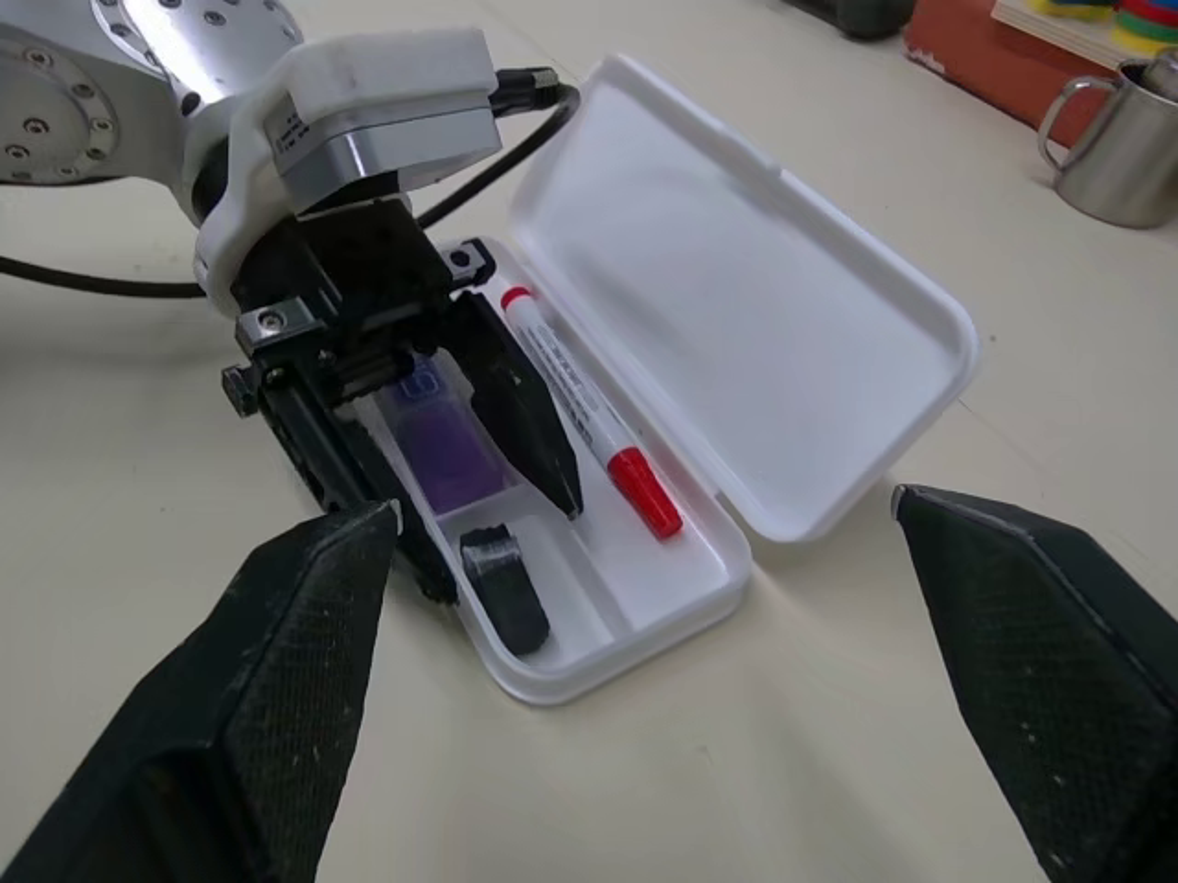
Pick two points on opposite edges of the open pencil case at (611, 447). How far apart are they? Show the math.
Physical span ~ 16.4 cm
Edges: (469, 632), (811, 189)
Span in pixels = sqrt((811 - 469)**2 + (632 - 189)**2) = 560 px
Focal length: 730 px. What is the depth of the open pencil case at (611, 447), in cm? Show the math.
Distance from the camera = focal length * physical span / span in pixels = 730 * 16.4 / 560 = 21.4 cm
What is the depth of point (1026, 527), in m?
0.077
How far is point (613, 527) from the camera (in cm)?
24.0
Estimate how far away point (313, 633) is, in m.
0.073
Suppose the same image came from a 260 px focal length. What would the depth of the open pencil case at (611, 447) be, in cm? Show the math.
Distance from the camera = focal length * physical span / span in pixels = 260 * 16.4 / 560 = 7.6 cm
